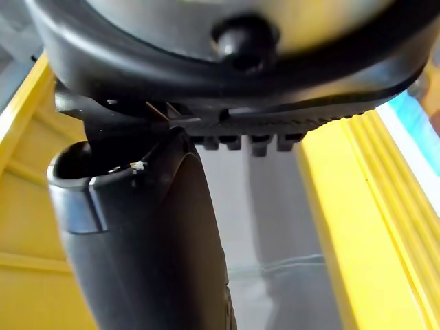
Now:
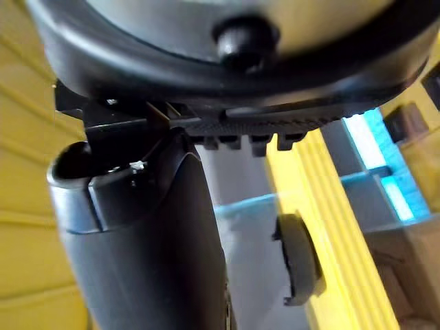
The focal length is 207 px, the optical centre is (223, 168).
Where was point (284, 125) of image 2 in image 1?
on the gripper
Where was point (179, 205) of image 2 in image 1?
on the gripper
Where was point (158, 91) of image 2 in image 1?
on the gripper
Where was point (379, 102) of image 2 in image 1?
on the gripper
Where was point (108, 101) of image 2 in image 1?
on the gripper
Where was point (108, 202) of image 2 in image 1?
on the gripper
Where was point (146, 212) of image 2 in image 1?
on the gripper
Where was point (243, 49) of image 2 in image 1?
on the gripper
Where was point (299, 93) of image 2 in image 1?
on the gripper
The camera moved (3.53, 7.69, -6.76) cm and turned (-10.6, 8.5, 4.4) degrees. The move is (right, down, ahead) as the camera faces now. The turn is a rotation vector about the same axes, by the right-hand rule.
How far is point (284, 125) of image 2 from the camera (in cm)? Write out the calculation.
Same point in image 1: it moves with the camera, so can't triangulate
Depth: about 8.0 cm
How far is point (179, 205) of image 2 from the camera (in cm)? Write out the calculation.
Same point in image 1: it moves with the camera, so can't triangulate
Depth: about 6.2 cm
